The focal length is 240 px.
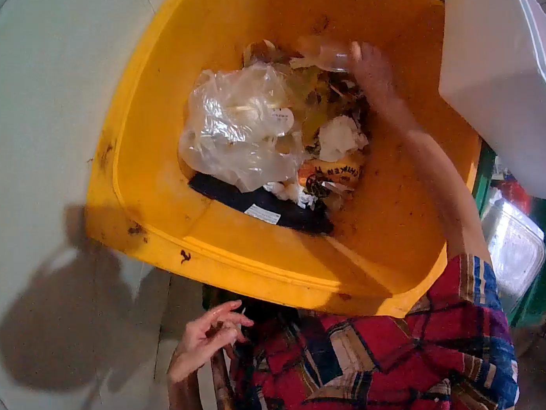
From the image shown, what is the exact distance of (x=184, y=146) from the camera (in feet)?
1.603

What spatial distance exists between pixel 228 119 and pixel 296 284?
334mm

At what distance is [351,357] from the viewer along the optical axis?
211mm

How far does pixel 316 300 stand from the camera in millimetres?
311

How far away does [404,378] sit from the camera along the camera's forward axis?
5.72 inches

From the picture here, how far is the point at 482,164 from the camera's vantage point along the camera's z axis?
0.317m

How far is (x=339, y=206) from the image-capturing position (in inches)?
28.53

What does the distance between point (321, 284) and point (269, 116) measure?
13.75 inches

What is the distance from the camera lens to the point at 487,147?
0.311 metres

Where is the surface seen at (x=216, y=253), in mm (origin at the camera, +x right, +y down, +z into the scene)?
(-69, 60, 289)

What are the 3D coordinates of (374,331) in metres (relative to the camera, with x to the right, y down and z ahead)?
(0.112, 0.139, 0.224)

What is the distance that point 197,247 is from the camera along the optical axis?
286mm

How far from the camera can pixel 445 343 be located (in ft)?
0.480

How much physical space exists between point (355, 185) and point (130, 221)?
60.6 cm

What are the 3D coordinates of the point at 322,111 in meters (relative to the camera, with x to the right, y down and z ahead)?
(0.148, -0.280, 0.679)

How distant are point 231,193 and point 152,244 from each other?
33.8cm
